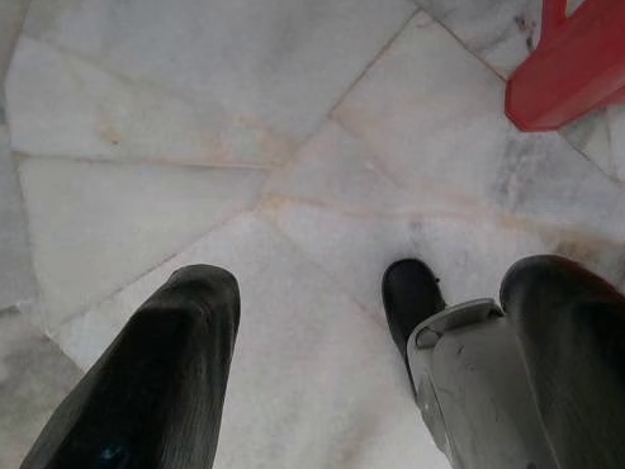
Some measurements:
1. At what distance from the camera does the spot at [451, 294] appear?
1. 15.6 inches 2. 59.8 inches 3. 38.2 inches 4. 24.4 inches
4
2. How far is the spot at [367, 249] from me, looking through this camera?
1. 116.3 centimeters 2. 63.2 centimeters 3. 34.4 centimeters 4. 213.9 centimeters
2
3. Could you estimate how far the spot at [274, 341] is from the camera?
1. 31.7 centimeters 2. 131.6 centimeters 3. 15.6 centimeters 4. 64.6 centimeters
4
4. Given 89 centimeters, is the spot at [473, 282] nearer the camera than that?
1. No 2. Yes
2
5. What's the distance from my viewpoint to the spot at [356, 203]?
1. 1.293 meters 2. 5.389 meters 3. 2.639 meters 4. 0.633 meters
4
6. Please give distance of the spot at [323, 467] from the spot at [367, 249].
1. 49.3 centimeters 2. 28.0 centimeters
2
